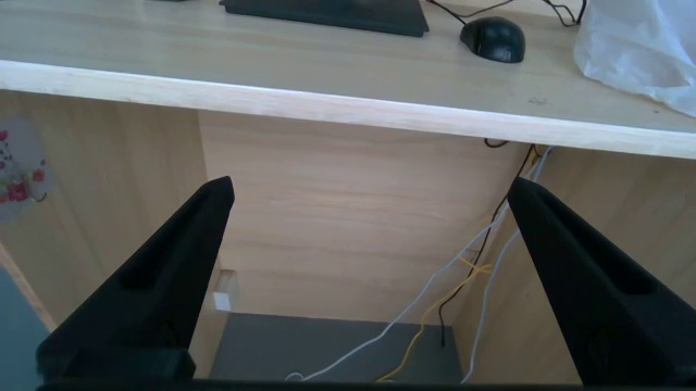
Would you say pixel (290, 215) or pixel (239, 344) is farther from the camera?
Pixel (239, 344).
Would you say pixel (589, 306) or pixel (455, 369) is farther from the camera?
Pixel (455, 369).
Would you say pixel (507, 110) or pixel (206, 158) is farther from the camera?
Pixel (206, 158).
Please determine how far apart pixel (507, 110) and pixel (239, 344) are. Use metres.
1.043 m.
How far would I have to move to get from pixel (455, 369) to pixel (589, 306) in a straight line (metres)?
1.094 m.
how far apart pixel (206, 158) and pixel (290, 215)
Use metres.
0.238 m.
Find the distance between pixel (618, 125) and the camera. Use metres.
0.228 m.
